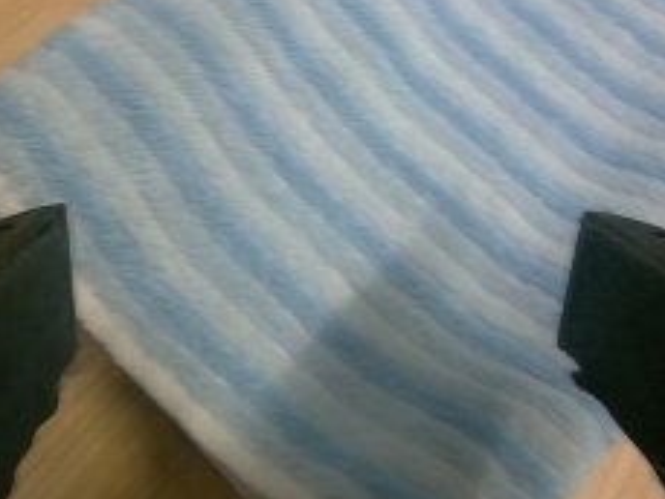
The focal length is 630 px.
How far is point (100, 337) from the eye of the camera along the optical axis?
104 millimetres

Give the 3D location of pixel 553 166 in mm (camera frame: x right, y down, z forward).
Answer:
(50, -19, 150)

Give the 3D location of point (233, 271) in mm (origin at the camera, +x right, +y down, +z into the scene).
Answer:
(-18, 4, 112)

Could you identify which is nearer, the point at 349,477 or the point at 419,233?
the point at 349,477

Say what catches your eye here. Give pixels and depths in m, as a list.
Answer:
- striped cloth (402, 166): 0.135 m

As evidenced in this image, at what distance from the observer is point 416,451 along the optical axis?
0.344 ft

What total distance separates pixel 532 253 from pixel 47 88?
102mm

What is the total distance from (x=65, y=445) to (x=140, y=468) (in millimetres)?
15

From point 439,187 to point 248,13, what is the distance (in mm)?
56

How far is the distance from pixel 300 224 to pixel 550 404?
53 millimetres

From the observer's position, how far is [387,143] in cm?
13.7

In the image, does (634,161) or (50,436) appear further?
(634,161)

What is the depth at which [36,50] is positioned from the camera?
11.8cm

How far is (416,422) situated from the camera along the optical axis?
107mm

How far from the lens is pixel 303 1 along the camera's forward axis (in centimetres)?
14.1

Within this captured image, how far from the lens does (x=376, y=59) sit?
0.475 feet

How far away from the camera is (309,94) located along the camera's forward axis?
13.3 centimetres
